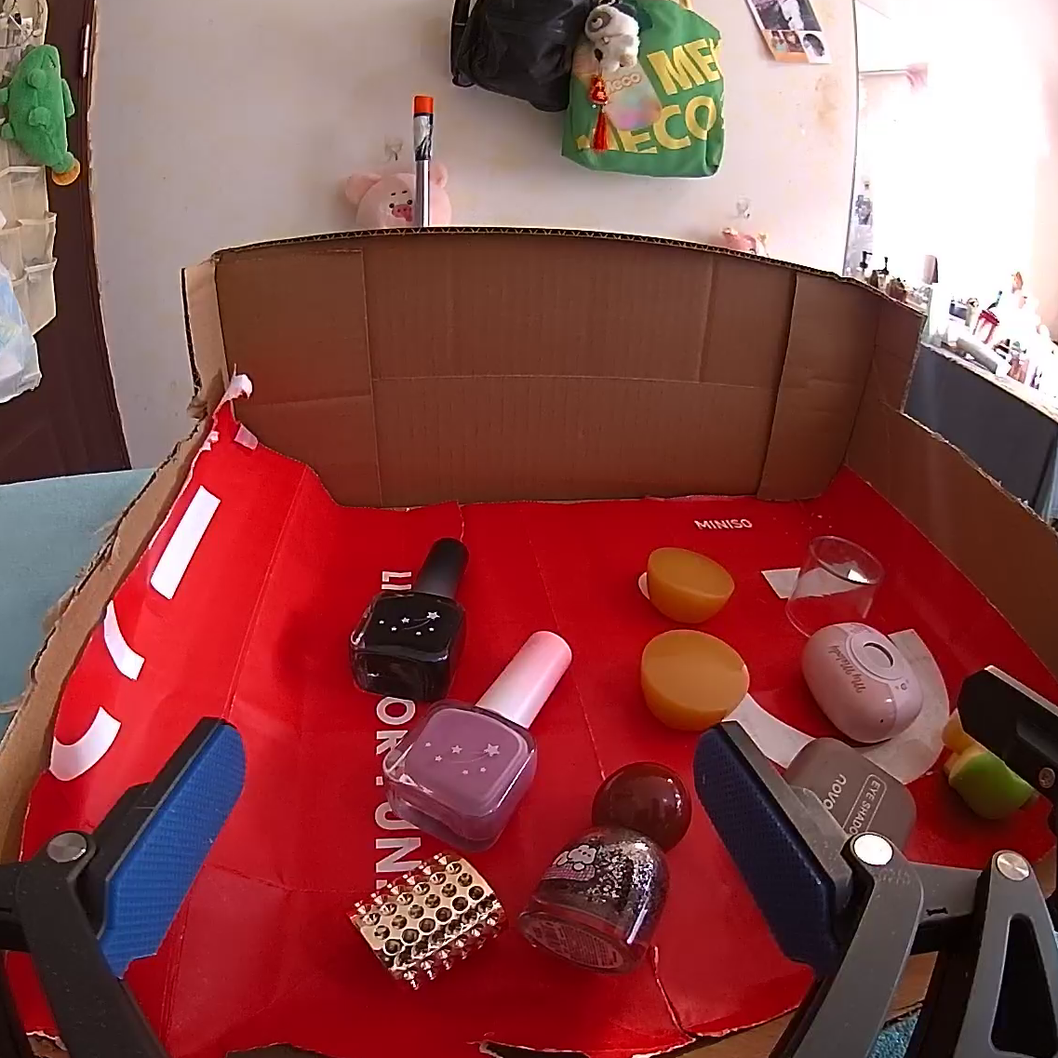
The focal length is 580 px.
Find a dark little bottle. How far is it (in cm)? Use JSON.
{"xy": [406, 640], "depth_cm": 18.0}
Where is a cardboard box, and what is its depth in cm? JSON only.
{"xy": [448, 364], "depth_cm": 25.0}
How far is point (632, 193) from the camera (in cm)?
96.2
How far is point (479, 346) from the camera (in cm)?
24.6
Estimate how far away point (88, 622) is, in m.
0.13
